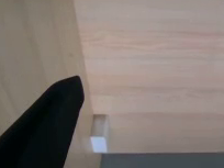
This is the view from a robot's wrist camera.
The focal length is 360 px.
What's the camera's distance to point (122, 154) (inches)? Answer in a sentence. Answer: The z-distance from the camera to point (122, 154) is 48.9 inches.
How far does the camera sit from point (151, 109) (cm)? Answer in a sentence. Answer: Measured from the camera, point (151, 109) is 107.6 centimeters away.
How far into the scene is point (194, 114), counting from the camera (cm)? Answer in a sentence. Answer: From where the picture was taken, point (194, 114) is about 108.6 centimeters away.
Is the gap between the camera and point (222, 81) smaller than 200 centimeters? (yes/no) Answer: yes
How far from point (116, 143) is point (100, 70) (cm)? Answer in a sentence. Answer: The straight-line distance between point (100, 70) and point (116, 143) is 31.5 centimeters.
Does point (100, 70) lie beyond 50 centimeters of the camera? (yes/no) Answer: yes
